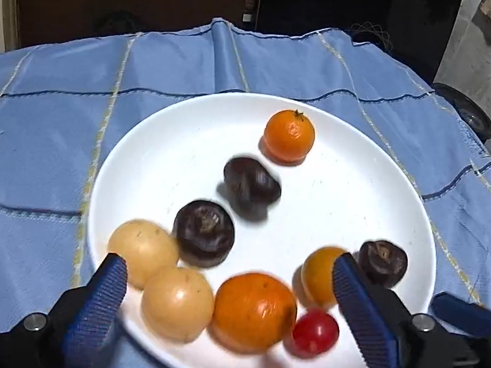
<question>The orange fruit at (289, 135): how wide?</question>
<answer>44 millimeters</answer>
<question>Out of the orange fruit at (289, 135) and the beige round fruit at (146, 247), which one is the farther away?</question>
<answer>the orange fruit</answer>
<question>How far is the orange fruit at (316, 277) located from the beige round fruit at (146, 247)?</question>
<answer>101 millimeters</answer>
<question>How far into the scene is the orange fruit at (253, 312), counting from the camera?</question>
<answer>151 millimeters</answer>
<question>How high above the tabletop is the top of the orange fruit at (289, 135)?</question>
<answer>41 millimeters</answer>
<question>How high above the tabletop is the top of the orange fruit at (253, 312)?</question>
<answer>46 millimeters</answer>
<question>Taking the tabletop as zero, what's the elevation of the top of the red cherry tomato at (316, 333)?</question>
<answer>34 millimeters</answer>
